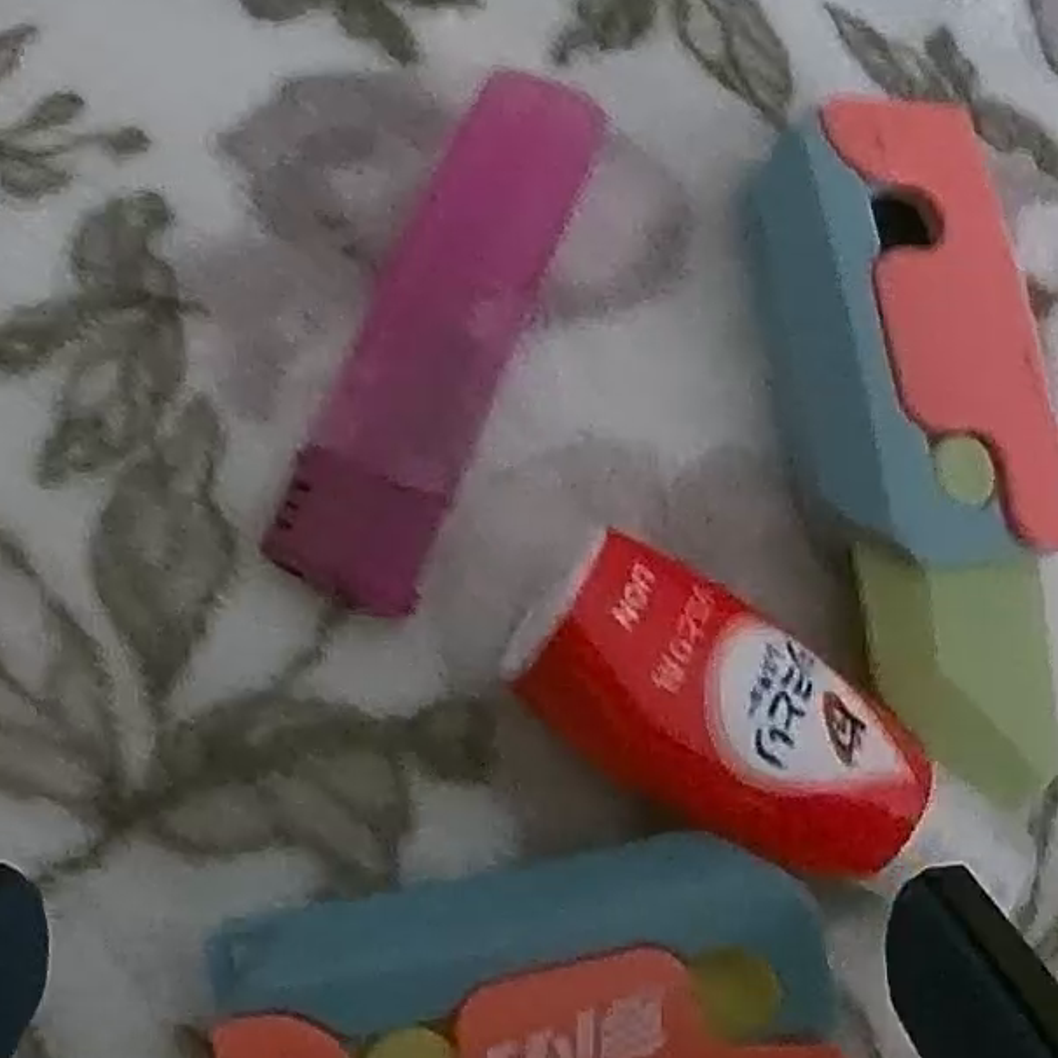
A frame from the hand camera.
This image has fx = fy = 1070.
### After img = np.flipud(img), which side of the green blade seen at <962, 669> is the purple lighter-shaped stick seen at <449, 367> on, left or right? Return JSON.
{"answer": "left"}

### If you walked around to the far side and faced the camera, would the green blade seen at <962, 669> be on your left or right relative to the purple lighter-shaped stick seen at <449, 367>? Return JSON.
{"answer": "left"}

